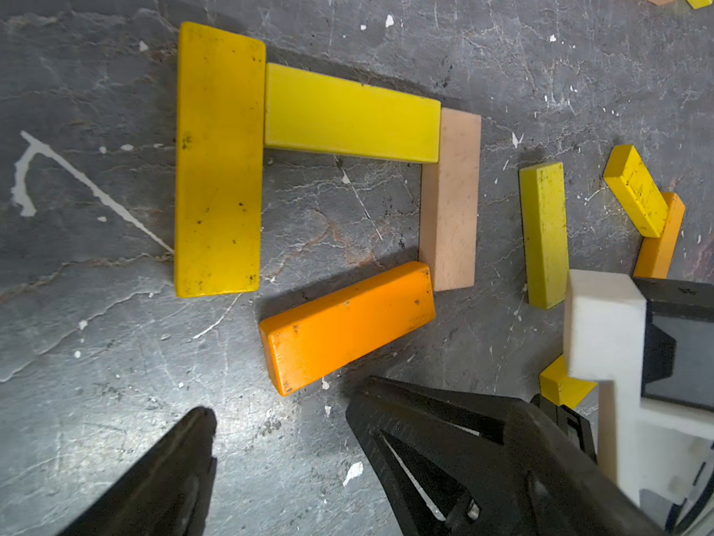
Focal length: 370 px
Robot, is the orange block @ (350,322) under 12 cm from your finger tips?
yes

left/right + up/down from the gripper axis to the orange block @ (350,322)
left 0.5 cm, down 2.5 cm

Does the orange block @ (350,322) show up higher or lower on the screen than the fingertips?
higher

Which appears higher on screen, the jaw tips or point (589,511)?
the jaw tips

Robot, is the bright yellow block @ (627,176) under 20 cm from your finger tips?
no

